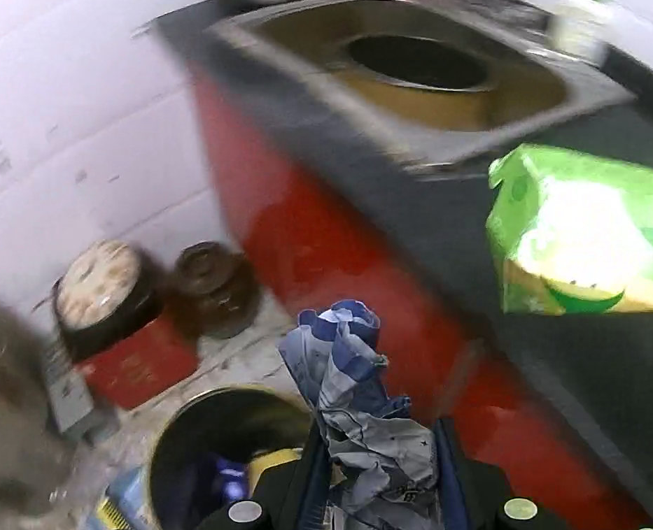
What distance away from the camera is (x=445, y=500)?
0.086 metres

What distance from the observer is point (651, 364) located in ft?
0.752

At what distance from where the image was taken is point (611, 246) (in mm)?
110

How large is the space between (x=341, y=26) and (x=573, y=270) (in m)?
0.690

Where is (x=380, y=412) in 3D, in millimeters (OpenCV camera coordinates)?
(14, 39, 108)

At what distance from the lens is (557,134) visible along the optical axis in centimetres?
39.5

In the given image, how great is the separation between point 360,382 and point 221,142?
0.773 meters

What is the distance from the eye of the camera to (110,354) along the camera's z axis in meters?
0.854

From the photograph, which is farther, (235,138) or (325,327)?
(235,138)

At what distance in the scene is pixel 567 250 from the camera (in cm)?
11.5

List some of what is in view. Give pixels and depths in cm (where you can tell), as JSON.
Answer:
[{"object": "crumpled blue-and-grey wrapper", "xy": [369, 423], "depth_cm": 10.5}, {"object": "steel sink", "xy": [446, 80]}, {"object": "round bin", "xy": [229, 451], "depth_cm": 63.2}]

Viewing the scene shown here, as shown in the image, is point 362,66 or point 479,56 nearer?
point 362,66

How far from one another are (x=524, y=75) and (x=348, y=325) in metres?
0.564

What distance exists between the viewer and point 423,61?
59.4cm

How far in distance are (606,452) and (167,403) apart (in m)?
1.056

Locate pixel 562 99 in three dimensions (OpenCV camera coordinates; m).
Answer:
(0.285, -0.219, 0.454)

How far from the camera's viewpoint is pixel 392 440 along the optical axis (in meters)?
0.101

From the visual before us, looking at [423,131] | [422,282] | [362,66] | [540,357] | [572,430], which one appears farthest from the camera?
[362,66]
